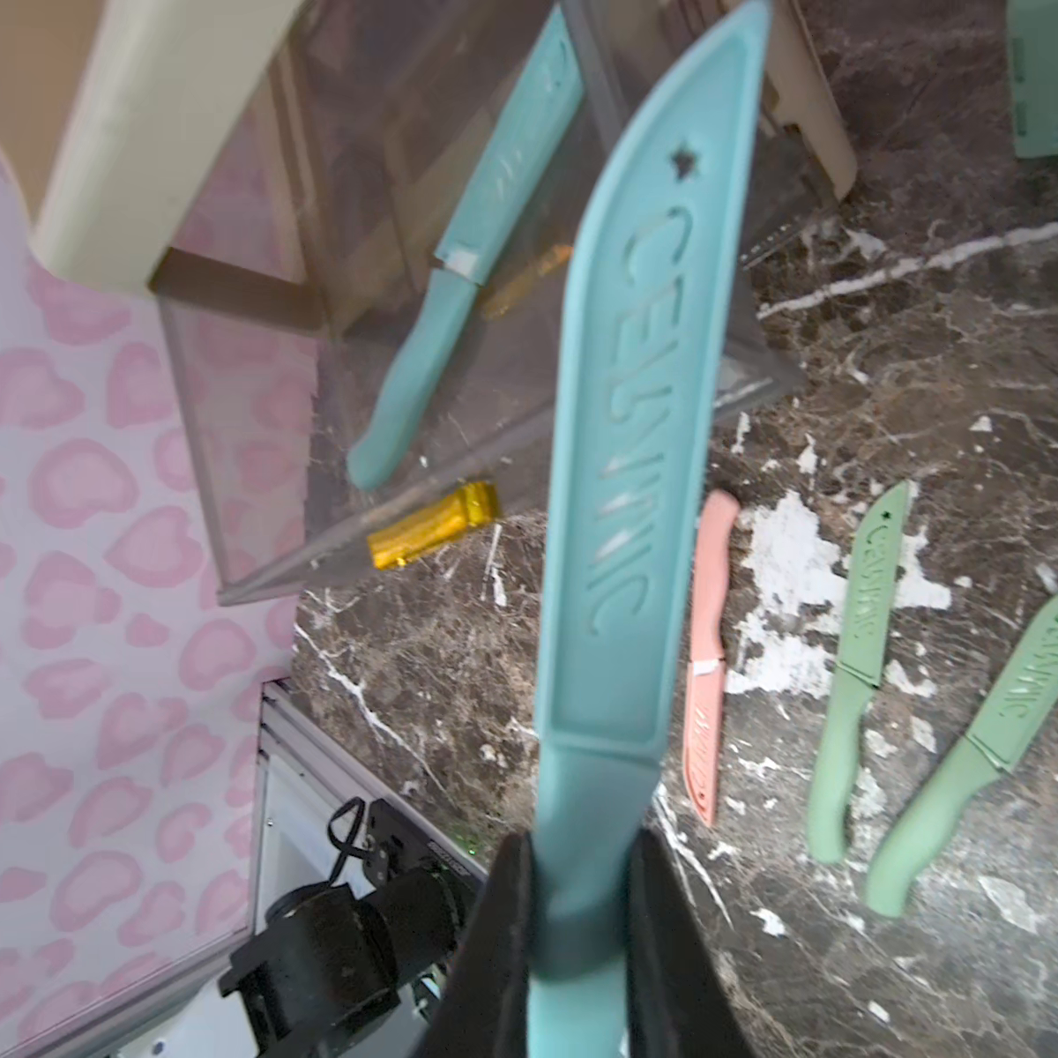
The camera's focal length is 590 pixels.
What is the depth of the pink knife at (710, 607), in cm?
30.4
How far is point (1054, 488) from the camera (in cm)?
23.5
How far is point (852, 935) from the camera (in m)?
0.286
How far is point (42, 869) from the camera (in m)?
0.532
